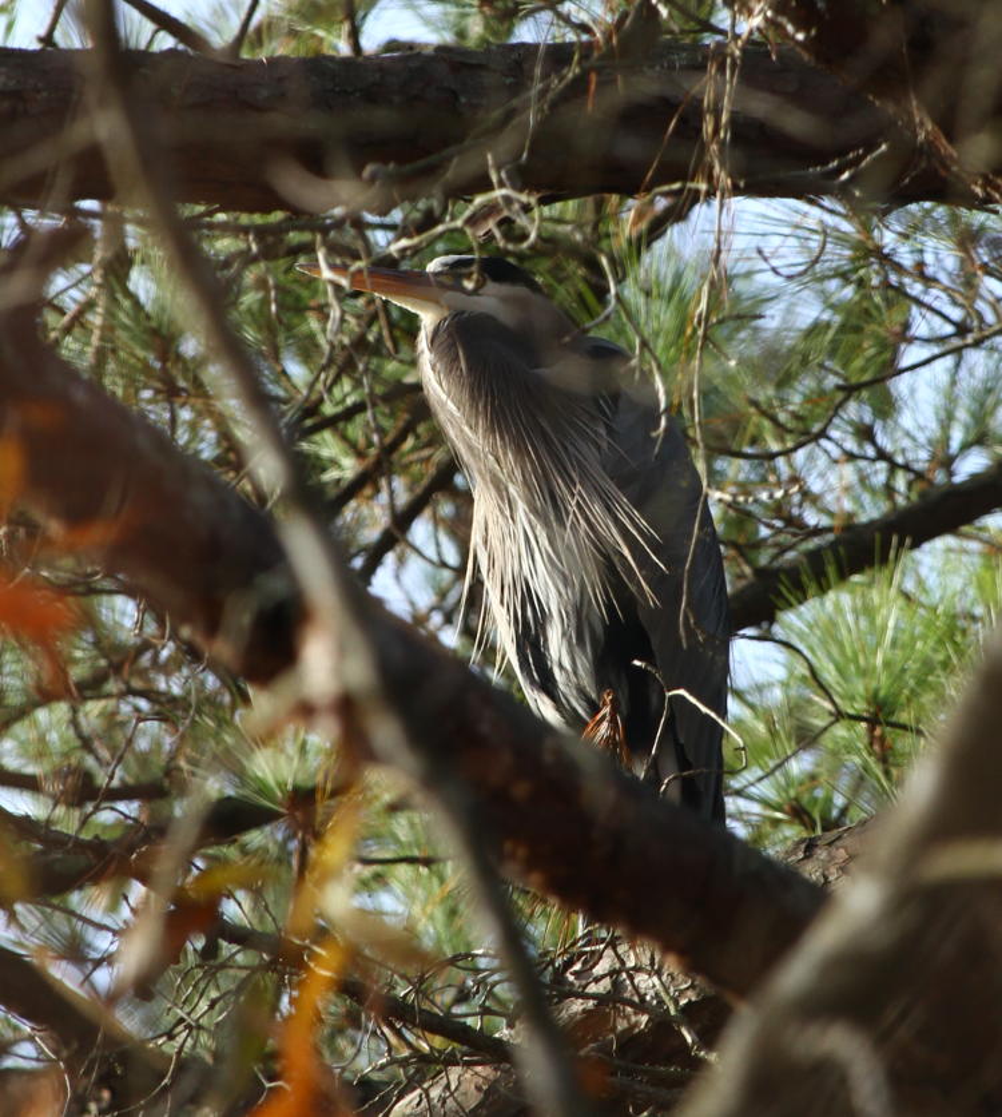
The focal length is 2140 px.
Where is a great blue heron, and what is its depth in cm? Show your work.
Position in the image: (576, 513)
Edge pixels: (452, 257), (720, 818)
Span in the image = √((720 - 452)² + (818 - 257)²) = 622 px
Actual span ≈ 62.0 cm
Depth = focal length · actual span / span in the image = 2140 · 62.0 / 622 = 213.3 cm
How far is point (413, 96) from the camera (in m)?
1.762
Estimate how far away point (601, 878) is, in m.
1.229
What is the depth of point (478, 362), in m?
2.117
